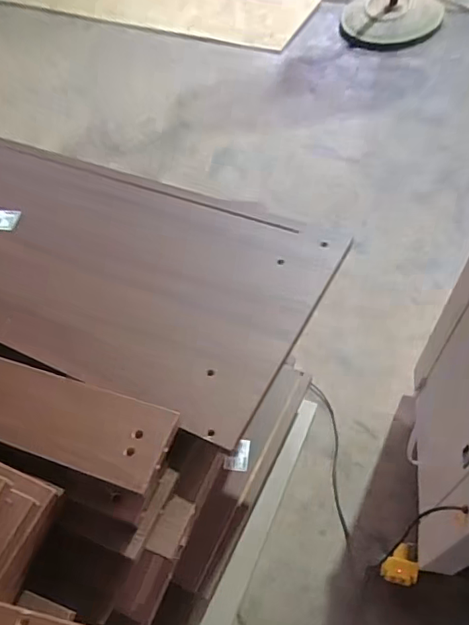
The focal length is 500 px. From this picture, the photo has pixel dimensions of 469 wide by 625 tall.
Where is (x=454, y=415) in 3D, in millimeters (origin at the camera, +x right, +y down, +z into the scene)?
(471, 230, 1112)

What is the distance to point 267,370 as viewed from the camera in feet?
1.98

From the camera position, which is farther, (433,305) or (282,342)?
(433,305)

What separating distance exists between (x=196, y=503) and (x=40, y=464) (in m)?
0.18

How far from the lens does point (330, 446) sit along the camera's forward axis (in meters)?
1.37

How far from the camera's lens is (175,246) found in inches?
29.36

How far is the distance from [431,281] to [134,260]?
1.30 metres

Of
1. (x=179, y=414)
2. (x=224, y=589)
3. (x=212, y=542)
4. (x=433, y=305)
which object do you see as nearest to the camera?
(x=179, y=414)

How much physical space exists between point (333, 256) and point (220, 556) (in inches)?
19.32

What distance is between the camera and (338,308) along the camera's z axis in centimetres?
171.7

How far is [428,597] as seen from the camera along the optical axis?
1.10 meters

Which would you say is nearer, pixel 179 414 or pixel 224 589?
pixel 179 414

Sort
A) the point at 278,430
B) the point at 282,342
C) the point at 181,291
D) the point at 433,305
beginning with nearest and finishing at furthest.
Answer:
1. the point at 282,342
2. the point at 181,291
3. the point at 278,430
4. the point at 433,305

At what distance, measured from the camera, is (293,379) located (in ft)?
3.11

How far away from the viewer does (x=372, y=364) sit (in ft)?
5.20

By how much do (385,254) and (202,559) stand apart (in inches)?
53.38

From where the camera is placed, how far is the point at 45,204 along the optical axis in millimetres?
822

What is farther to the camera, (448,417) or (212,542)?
(448,417)

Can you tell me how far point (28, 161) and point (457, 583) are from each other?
1.25 m

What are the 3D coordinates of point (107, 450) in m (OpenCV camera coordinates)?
(-0.137, 0.150, 0.514)

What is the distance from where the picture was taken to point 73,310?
2.199 feet

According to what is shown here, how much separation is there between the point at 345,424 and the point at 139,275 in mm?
923

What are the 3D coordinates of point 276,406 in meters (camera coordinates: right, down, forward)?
(0.074, 0.176, 0.914)
